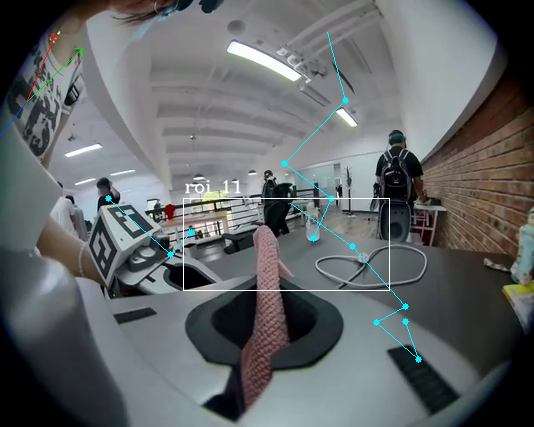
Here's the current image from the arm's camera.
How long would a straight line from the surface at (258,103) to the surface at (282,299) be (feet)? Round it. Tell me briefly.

Straight line: 13 feet.

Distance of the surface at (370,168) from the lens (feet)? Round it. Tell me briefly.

Roughly 12 feet.

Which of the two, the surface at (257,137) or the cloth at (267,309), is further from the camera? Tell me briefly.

The surface at (257,137) lies farther out.

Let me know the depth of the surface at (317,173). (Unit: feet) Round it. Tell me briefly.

That's 17 feet.

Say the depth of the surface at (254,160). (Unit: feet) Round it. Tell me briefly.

Maybe 18 feet.

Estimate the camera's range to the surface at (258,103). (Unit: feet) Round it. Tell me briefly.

Close to 9 feet.

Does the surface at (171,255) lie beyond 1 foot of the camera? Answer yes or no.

no

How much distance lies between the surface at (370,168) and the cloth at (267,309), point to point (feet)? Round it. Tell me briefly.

The distance is about 17 feet.

